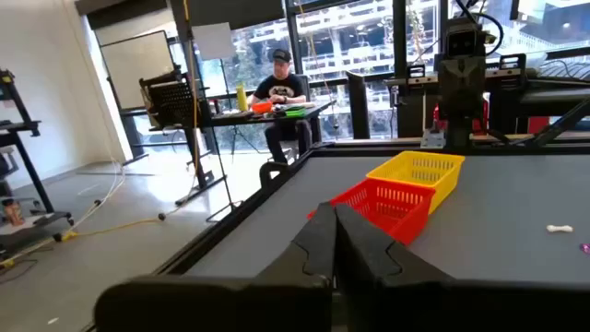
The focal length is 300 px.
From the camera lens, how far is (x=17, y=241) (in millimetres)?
2381

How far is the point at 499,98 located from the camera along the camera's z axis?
36.17 inches

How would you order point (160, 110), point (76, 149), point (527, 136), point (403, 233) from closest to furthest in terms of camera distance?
1. point (403, 233)
2. point (527, 136)
3. point (160, 110)
4. point (76, 149)

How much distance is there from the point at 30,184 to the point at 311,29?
358.5 centimetres

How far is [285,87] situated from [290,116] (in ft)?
2.151

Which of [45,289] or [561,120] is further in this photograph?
[45,289]

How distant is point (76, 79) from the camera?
12.464 ft

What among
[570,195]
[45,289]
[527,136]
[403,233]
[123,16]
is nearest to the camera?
[403,233]

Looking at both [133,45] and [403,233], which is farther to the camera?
[133,45]

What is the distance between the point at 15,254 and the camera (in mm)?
2302

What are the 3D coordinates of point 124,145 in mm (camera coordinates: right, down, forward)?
(-2348, -322, 4031)

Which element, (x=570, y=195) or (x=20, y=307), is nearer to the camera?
(x=570, y=195)

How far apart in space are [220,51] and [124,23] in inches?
78.46

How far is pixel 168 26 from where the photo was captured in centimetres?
325.3

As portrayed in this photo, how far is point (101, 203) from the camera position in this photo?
310.8cm

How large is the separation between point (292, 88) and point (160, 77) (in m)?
1.065

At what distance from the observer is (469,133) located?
66.6 centimetres

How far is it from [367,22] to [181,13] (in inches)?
64.70

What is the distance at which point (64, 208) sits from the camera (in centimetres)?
310.7

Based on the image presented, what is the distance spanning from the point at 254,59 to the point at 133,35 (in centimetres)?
163.5

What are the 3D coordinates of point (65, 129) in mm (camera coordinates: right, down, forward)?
(-2964, -504, 3776)

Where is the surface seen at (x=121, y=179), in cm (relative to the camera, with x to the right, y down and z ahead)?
(-228.3, 13.5, 383.6)

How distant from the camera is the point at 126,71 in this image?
3064 mm
